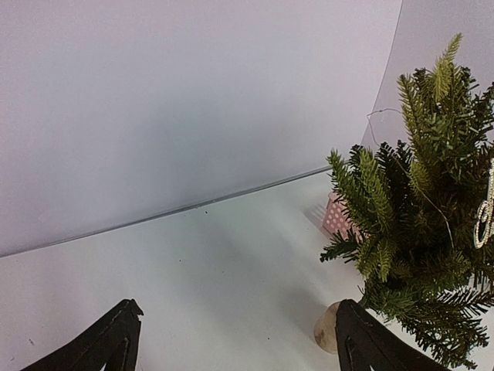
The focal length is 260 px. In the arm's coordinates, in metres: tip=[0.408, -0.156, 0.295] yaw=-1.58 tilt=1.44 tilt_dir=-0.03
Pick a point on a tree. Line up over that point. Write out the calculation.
Tree: at (414, 195)
Going straight down, the gripper lands: below the image
Offset right in the image ≈ 0.126 m
Offset up in the image ≈ 0.082 m
Image right, in the arm's axes = (cos(yaw), sin(yaw)) = (cos(-1.58), sin(-1.58)) = (-0.009, -1.000)
Image up, in the arm's axes = (-sin(yaw), cos(yaw)) = (1.000, -0.009)
Move = offset right × image right + offset up × image up = 0.126 × (-0.009, -1.000) + 0.082 × (1.000, -0.009) = (0.081, -0.127) m
Target = tip + move = (0.408, -0.156) + (0.081, -0.127) = (0.489, -0.283) m
Length of the move = √(0.081² + (-0.127)²) = 0.151 m
Lined up before the move (within 0.02 m)? 0.151 ≥ 0.02, so no
